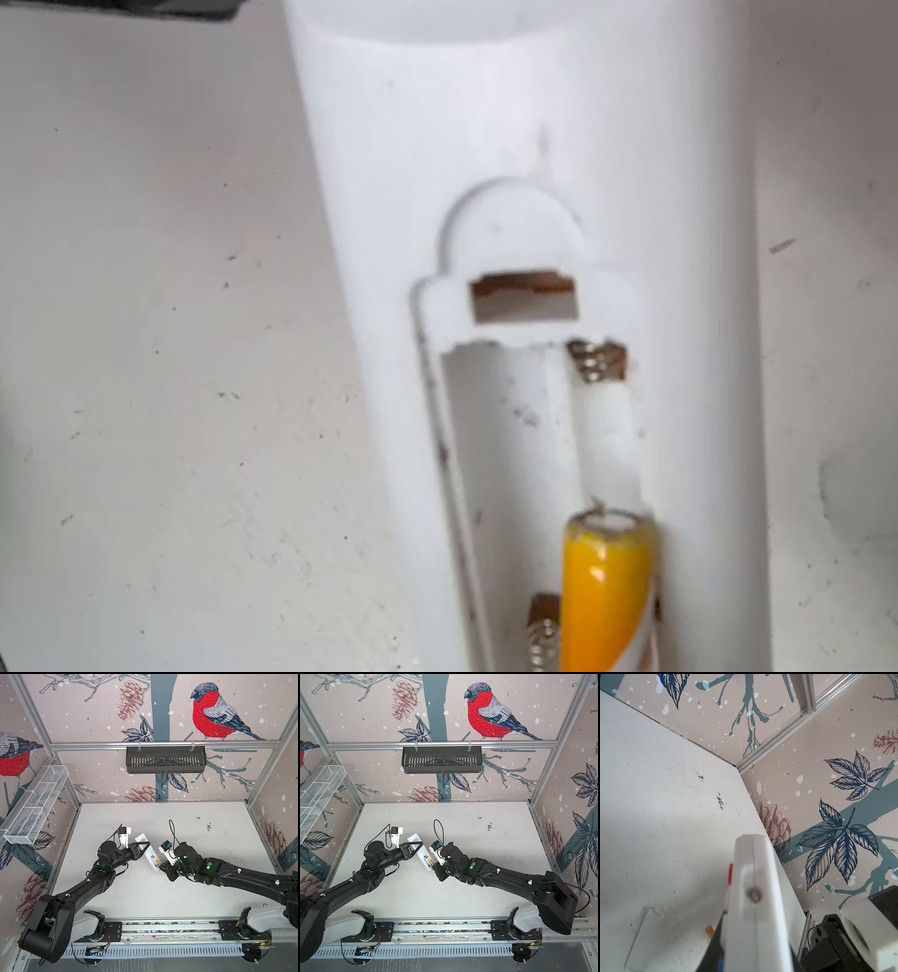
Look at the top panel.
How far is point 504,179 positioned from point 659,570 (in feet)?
0.15

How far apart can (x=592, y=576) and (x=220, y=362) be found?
26.4cm

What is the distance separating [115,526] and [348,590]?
0.10 metres

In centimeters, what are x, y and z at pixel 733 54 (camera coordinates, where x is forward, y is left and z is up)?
(7.5, -2.8, 2.6)

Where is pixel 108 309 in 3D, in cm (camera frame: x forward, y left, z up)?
(36.2, 13.4, 0.9)

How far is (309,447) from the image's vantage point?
11.57 inches

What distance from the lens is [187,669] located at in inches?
11.19

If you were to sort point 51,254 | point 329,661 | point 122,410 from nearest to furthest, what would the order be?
point 329,661 → point 122,410 → point 51,254

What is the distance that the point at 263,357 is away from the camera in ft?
1.04

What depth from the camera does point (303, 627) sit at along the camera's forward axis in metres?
0.27

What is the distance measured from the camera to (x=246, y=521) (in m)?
0.29

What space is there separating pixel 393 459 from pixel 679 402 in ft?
0.12

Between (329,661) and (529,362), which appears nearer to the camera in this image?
(529,362)

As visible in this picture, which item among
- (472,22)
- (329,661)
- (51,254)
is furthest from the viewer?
(51,254)

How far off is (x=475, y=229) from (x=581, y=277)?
1.2 cm

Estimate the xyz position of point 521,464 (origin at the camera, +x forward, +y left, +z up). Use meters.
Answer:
(0.101, -0.010, -0.015)

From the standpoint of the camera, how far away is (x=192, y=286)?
0.35 metres

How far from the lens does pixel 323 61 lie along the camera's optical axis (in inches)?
3.48

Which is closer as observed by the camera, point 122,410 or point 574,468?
point 574,468

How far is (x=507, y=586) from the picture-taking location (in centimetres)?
10.5

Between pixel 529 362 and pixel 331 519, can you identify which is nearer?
pixel 529 362

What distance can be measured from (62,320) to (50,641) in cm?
12.4

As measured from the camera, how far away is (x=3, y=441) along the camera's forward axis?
360 millimetres
